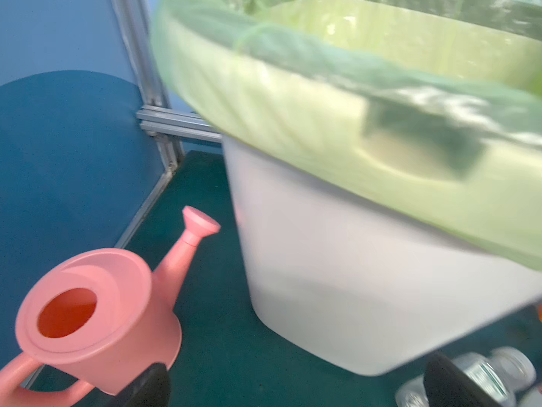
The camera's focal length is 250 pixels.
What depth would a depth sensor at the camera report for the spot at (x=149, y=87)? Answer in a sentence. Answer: I'd say 45.8 centimetres.
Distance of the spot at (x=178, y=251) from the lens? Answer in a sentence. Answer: The spot at (x=178, y=251) sits about 27.0 centimetres away.
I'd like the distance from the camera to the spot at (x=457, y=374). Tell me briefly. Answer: Estimated at 7.0 centimetres.
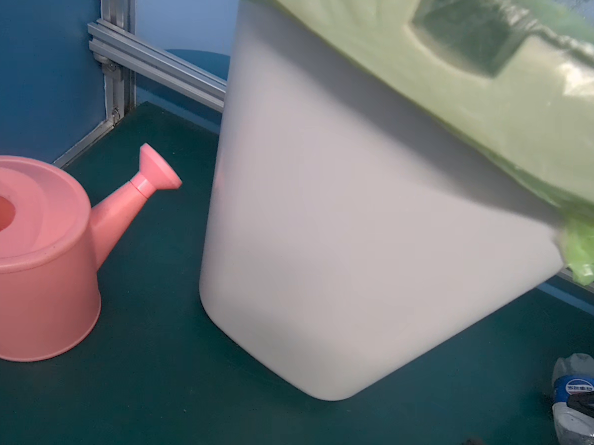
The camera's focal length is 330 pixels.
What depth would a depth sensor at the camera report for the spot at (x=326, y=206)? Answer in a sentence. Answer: I'd say 18.4 centimetres.
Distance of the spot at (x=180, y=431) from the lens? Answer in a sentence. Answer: The spot at (x=180, y=431) sits about 25.1 centimetres away.
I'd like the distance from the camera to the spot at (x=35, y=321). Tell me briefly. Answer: Estimated at 21.9 centimetres.
